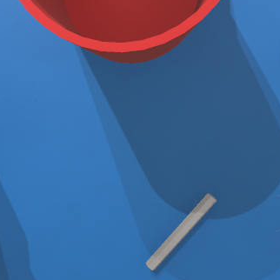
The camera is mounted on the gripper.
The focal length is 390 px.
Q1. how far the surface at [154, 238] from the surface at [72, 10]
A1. 13.9 cm

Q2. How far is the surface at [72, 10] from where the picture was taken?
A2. 20.7 cm

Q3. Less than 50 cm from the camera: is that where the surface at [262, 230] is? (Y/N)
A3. Y

